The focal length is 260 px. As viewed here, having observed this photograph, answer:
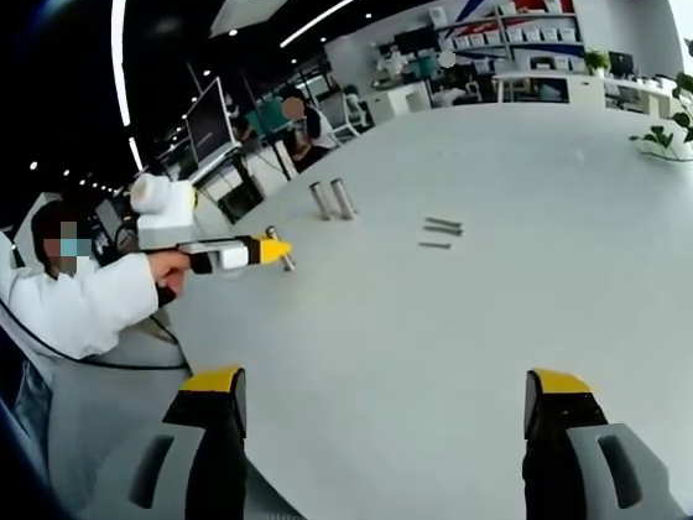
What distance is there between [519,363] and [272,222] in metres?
0.51

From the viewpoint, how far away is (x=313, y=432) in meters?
0.17

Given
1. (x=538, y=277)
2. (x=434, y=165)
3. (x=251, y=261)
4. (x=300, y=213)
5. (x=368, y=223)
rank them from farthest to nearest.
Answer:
(x=300, y=213), (x=434, y=165), (x=368, y=223), (x=251, y=261), (x=538, y=277)

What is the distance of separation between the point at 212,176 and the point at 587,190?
938 mm

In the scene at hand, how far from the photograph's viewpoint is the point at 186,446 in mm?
182

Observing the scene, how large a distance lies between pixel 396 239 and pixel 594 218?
25.5cm

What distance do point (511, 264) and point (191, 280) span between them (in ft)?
1.90

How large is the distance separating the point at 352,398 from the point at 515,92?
15.669ft

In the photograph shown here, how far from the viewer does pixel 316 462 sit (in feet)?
0.49

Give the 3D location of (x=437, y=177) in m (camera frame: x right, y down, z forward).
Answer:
(0.154, -0.142, 0.418)

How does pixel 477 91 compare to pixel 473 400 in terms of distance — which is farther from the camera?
pixel 477 91

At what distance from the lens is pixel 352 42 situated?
158.32 inches

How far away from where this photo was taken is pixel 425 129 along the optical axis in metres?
0.71

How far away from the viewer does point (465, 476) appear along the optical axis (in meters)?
0.11

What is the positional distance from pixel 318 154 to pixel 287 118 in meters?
0.64

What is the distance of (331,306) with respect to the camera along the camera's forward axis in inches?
10.88

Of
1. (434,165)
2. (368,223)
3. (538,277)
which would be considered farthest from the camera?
(434,165)

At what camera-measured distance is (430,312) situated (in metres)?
0.22

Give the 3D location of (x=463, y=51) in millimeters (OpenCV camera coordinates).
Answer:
(2136, -4075, 3522)

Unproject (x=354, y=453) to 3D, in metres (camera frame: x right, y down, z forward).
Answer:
(0.002, 0.135, 0.148)

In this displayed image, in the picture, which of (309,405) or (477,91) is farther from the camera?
(477,91)

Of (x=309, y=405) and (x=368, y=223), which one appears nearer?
(x=309, y=405)

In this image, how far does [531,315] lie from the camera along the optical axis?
17.0cm
